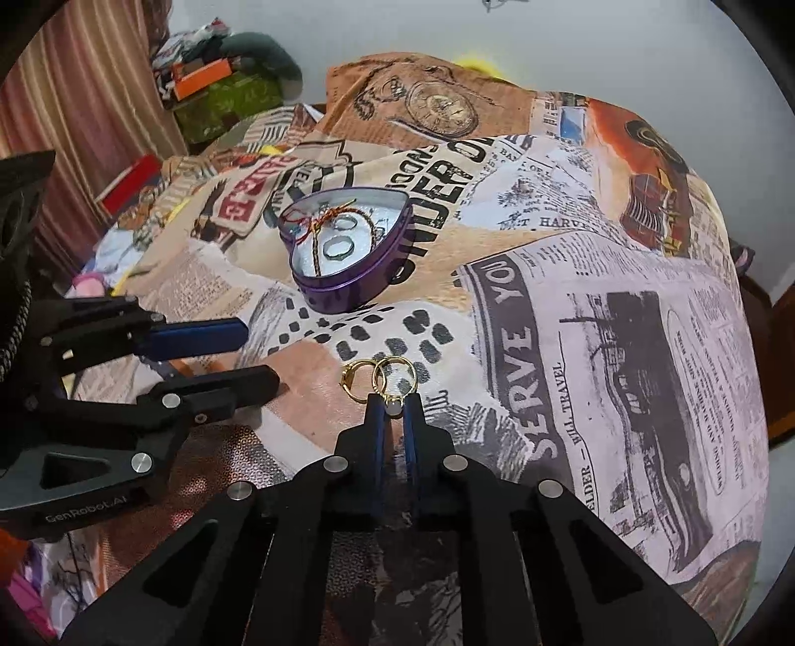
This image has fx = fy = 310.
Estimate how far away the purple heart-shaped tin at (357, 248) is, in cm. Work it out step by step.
True size ≈ 7.6 cm
Endpoints: (288, 259), (404, 241)
Size in pixels = √((404 − 288)² + (259 − 241)²) = 117 px
Distance from the camera = focal length × true size / size in pixels = 310 × 7.6 / 117 = 20.1 cm
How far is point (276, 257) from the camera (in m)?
0.235
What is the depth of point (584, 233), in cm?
17.1
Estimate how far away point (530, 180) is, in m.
0.248
